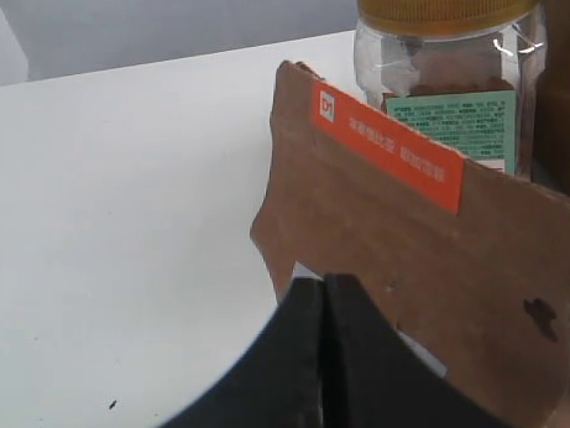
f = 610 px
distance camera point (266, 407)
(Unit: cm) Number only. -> 7.1
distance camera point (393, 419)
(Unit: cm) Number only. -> 6.8
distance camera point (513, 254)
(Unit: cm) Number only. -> 14.1
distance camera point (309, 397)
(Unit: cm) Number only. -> 7.4
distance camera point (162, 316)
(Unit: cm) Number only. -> 37.3
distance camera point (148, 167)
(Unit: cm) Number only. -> 50.5
